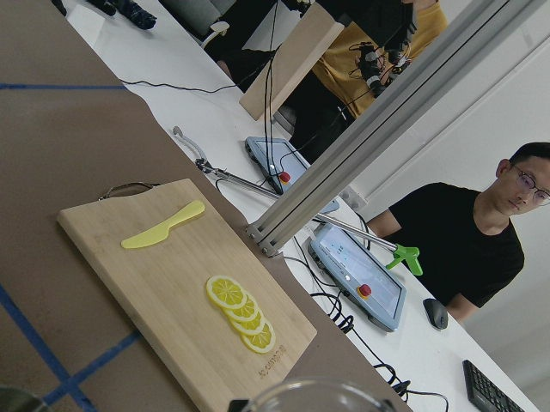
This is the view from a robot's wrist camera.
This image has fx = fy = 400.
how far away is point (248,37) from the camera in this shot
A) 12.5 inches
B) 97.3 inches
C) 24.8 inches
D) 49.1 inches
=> B
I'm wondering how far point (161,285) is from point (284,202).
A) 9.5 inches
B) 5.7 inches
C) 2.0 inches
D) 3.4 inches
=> A
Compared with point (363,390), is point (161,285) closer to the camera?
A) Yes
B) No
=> B
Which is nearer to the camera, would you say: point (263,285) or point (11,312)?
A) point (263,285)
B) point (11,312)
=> B
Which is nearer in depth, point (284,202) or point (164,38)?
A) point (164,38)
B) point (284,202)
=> B
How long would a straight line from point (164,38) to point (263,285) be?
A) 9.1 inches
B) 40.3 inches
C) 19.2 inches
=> B
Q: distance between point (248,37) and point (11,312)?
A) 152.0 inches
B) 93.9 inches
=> B
